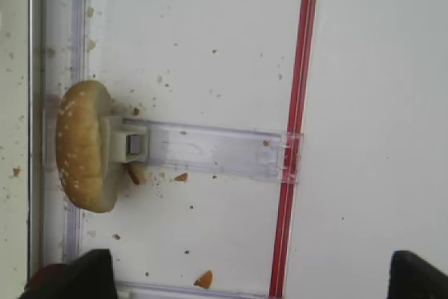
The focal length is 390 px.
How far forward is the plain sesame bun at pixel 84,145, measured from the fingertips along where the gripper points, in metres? 0.111 metres ahead.
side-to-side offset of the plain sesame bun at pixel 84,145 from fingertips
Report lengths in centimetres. 9.2 centimetres to the left, approximately.
